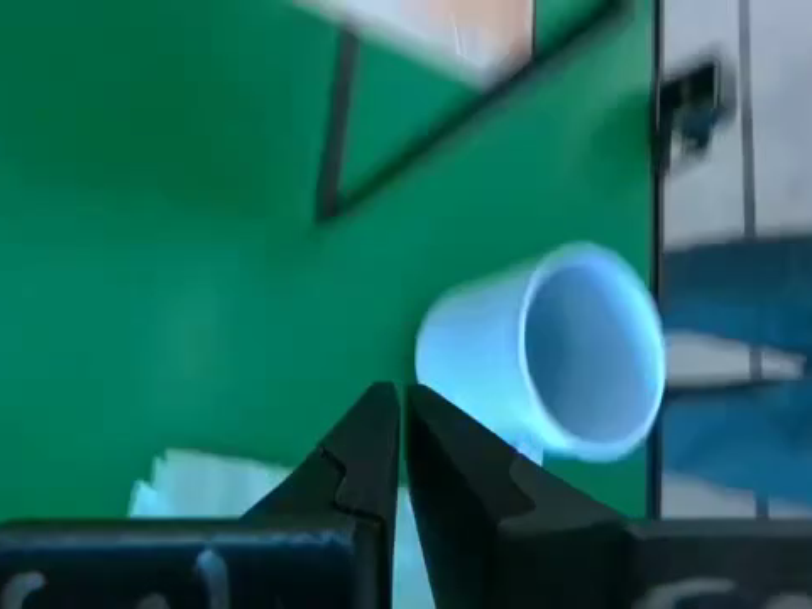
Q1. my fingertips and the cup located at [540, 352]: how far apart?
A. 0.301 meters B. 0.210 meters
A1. B.

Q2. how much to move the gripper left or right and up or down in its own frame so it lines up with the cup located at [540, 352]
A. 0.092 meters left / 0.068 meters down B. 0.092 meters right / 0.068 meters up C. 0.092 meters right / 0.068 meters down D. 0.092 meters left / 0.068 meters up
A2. C.

